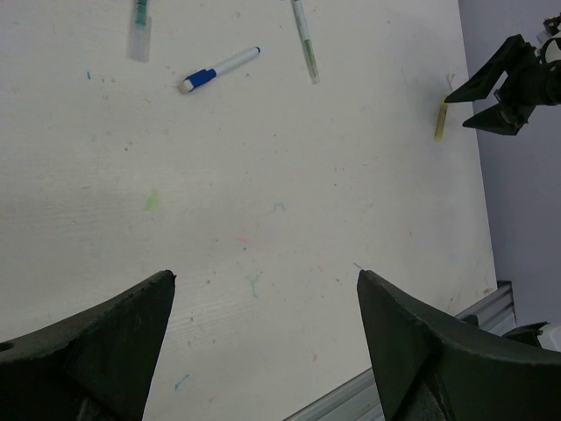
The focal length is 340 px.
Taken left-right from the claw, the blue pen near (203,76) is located 0.07 meters to the left.
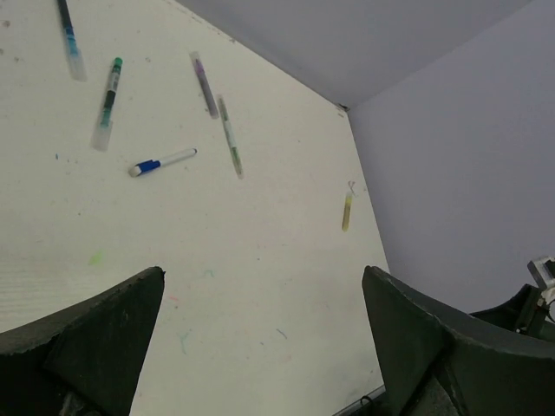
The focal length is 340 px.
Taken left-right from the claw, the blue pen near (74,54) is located 0.24 meters to the left.
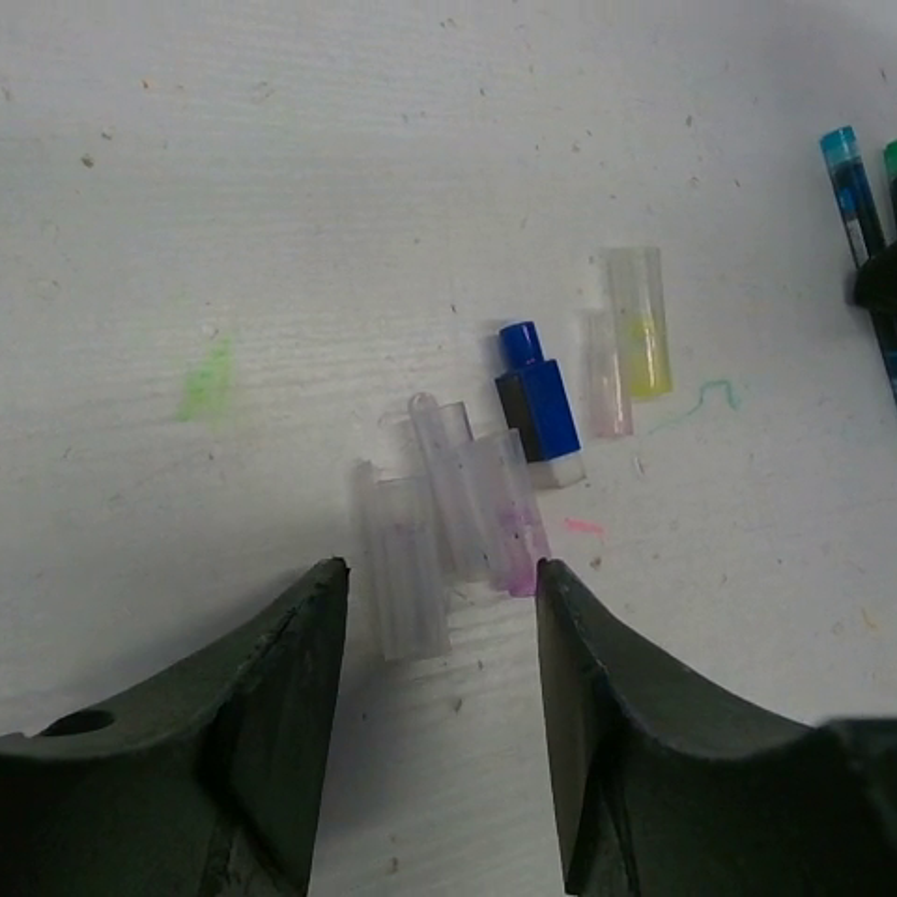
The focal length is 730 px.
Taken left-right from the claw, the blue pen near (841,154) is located 0.13 meters to the right.
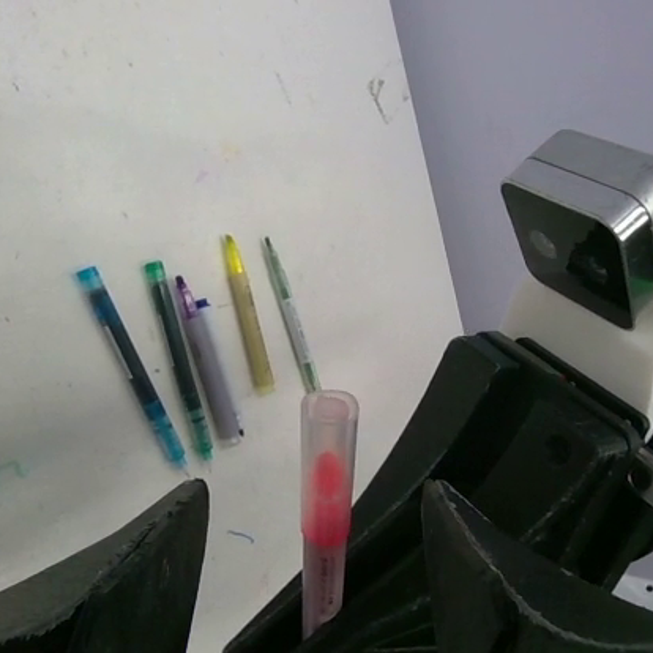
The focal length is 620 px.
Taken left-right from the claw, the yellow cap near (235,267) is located 0.07 meters to the left.
